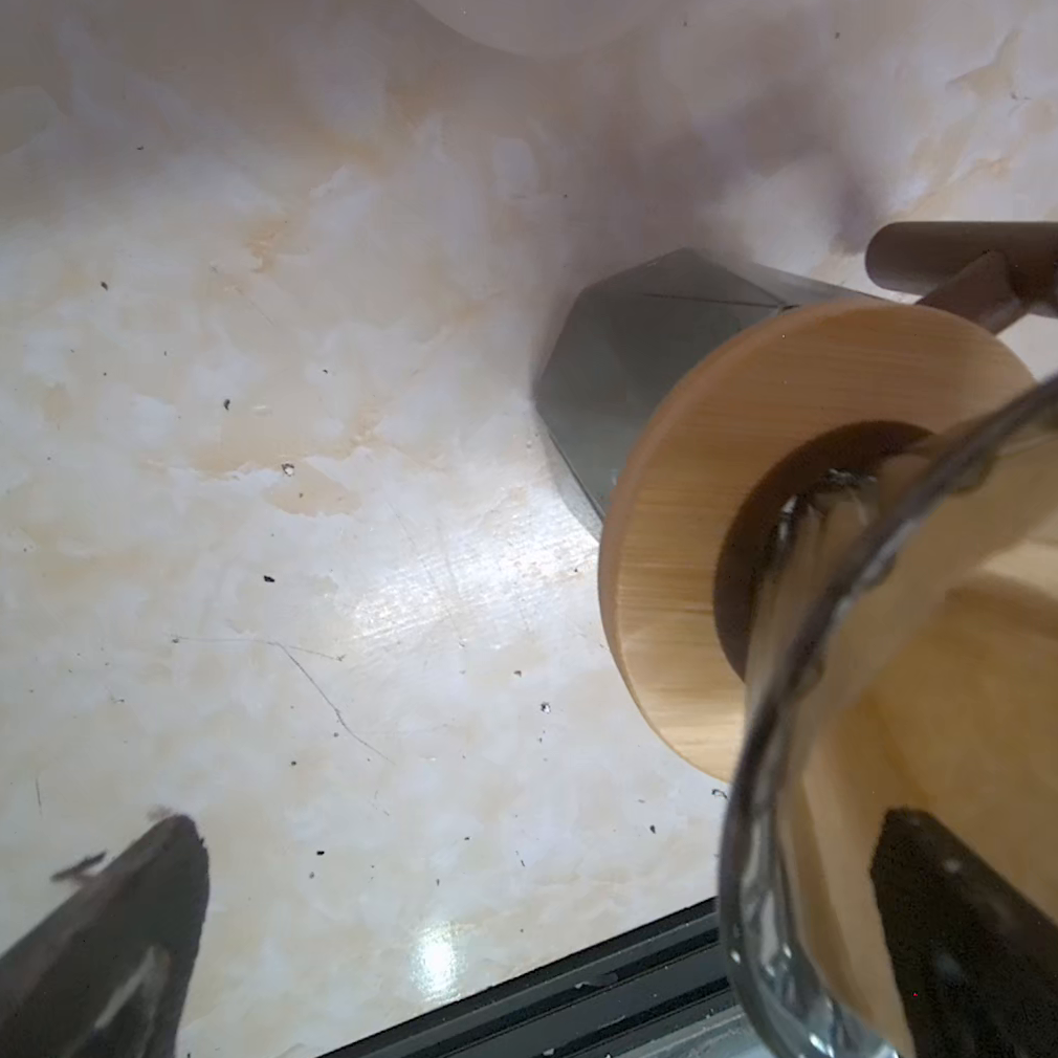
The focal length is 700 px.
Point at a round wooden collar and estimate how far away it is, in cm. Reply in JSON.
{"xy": [872, 369], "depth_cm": 13.1}
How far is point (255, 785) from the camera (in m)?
0.250
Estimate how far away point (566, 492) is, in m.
0.242
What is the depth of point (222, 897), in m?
0.261
